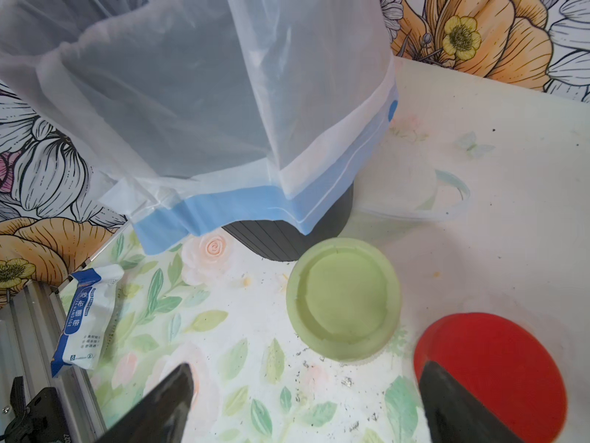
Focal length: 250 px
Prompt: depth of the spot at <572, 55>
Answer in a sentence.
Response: The distance between the camera and the spot at <572, 55> comes out to 31.2 centimeters.

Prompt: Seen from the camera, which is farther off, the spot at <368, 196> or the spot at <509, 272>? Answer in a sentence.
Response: From the camera's viewpoint, the farther of the spot at <368, 196> and the spot at <509, 272> is the spot at <368, 196>.

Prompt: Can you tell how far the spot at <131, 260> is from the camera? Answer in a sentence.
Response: From where the picture was taken, the spot at <131, 260> is about 41.5 centimeters away.

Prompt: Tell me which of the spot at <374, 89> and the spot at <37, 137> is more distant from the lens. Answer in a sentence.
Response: In this photo, of the spot at <374, 89> and the spot at <37, 137>, the more distant one is the spot at <37, 137>.

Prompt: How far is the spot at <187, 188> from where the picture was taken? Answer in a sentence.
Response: In this image, the depth of the spot at <187, 188> is roughly 14.2 centimeters.

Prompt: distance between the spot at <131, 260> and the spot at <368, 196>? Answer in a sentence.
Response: The distance separating the spot at <131, 260> and the spot at <368, 196> is roughly 38.7 centimeters.

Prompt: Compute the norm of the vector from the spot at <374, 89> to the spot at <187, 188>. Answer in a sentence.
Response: The segment joining the spot at <374, 89> and the spot at <187, 188> has a length of 12.7 centimeters.

